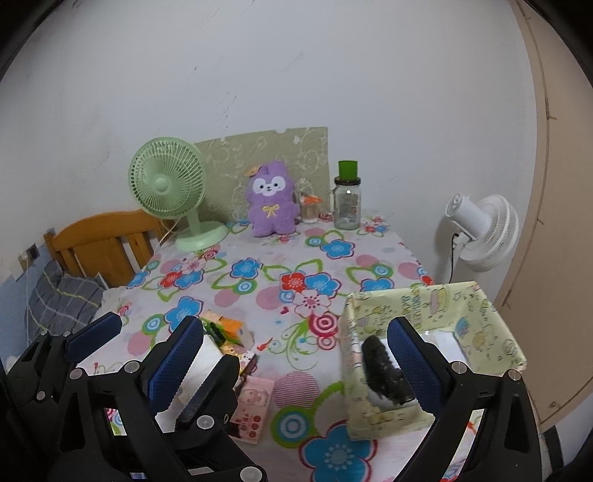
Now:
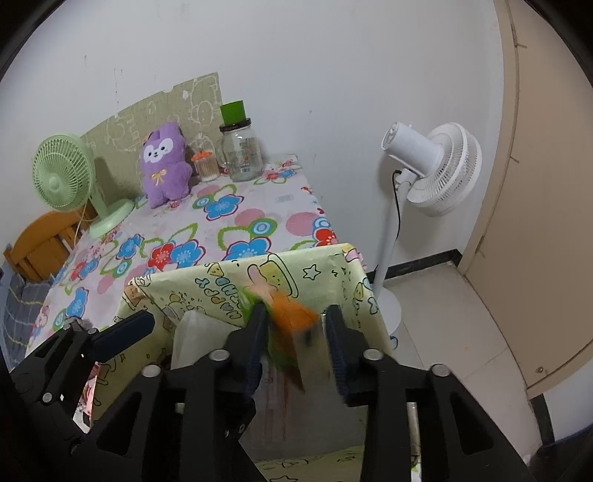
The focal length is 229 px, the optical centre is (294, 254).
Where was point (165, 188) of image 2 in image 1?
[276, 221]
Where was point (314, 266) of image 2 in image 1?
[459, 292]
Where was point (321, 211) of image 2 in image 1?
[418, 263]
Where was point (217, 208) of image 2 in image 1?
[333, 250]
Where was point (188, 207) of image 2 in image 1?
[301, 244]
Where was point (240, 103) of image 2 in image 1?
[355, 163]
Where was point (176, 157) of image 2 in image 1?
[288, 196]
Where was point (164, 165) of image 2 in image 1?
[276, 201]
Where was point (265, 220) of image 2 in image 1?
[381, 265]
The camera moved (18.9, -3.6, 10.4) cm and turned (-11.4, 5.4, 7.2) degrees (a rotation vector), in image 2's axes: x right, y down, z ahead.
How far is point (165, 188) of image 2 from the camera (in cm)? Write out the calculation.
In image 1: (276, 221)
Lens distortion: too large to triangulate
Estimated depth ≈ 47.5 cm
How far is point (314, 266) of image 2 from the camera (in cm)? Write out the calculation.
In image 1: (459, 292)
Lens distortion: too large to triangulate
Estimated depth ≈ 17.1 cm
